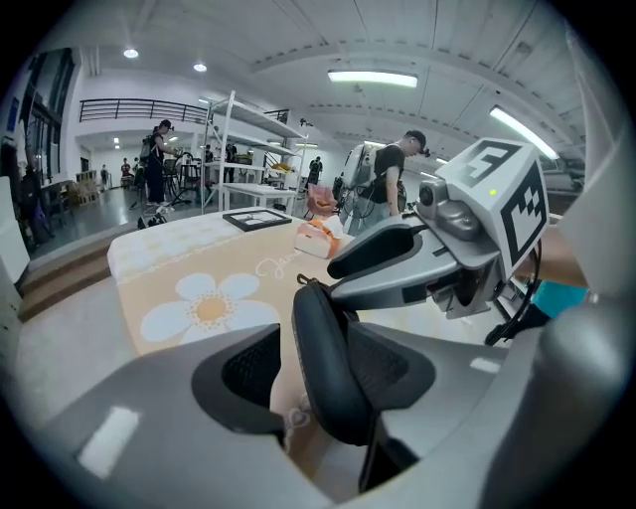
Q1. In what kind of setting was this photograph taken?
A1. A large indoor workspace

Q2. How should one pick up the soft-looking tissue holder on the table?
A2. It should be gripped gently by its sides so that it is not crushed.

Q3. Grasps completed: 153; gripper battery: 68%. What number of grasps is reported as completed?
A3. The number of grasps reported as completed is 153.

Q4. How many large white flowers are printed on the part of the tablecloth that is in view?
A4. There is one large white flower in view.

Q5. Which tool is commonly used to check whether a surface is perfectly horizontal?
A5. A spirit level

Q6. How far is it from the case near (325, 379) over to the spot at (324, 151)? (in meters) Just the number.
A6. 5.42

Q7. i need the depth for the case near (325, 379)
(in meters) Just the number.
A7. 0.08

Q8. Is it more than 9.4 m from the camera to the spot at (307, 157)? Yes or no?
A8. No.

